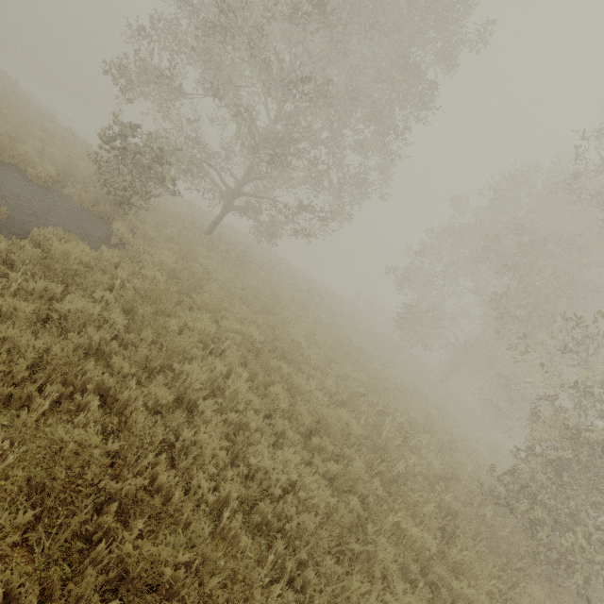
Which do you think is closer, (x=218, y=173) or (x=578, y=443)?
(x=578, y=443)

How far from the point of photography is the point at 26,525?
2492 millimetres

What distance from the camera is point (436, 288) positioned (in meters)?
19.5

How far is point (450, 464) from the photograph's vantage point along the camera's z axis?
831 cm

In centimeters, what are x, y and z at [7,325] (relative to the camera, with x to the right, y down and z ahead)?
(-373, 29, 382)

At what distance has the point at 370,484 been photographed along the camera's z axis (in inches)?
223

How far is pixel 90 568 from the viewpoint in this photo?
2.30 metres

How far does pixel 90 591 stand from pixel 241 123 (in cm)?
1267

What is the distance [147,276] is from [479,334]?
20054mm

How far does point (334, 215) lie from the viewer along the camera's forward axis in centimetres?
1528

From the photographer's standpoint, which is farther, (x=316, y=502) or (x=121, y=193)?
(x=121, y=193)

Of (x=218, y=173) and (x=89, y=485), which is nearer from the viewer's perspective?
(x=89, y=485)

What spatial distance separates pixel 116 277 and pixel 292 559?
616 cm

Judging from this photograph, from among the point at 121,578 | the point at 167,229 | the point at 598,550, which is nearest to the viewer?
the point at 121,578

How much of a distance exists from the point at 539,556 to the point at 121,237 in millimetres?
13599

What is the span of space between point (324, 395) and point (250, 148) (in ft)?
32.3

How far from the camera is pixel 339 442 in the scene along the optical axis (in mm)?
6223

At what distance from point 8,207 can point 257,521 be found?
854 cm

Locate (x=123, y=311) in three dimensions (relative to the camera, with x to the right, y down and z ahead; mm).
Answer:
(-3625, 201, 6121)

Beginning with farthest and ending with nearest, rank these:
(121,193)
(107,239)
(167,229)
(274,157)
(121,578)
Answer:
1. (167,229)
2. (274,157)
3. (121,193)
4. (107,239)
5. (121,578)

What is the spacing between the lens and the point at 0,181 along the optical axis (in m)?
7.81

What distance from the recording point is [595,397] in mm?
7098

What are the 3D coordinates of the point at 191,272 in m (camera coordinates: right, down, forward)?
(-3.32, -0.89, 9.05)
